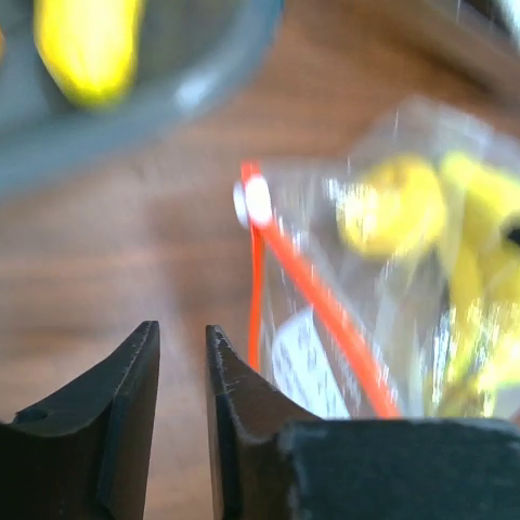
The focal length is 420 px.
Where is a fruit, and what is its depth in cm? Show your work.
Pixel: (86, 38)
Opposite edges: (39, 53), (137, 53)
Apparent size = 137 − 39 = 98 px
Actual size ≈ 4.3 cm
Depth = focal length × actual size / apparent size = 420 × 4.3 / 98 = 18.4 cm
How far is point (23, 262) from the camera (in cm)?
21.5
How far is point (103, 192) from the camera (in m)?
0.230
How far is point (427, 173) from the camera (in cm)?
25.5
